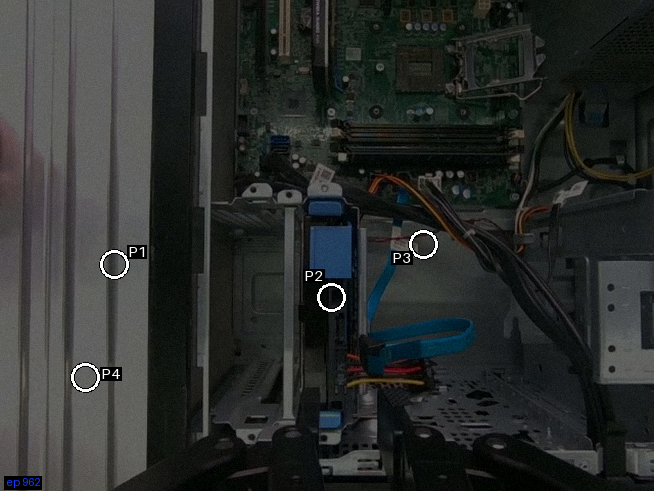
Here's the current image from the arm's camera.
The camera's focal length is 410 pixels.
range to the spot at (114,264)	14.3 inches
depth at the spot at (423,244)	14.3 inches
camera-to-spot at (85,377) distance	14.2 inches
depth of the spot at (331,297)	8.2 inches
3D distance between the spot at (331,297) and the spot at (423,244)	7.0 inches
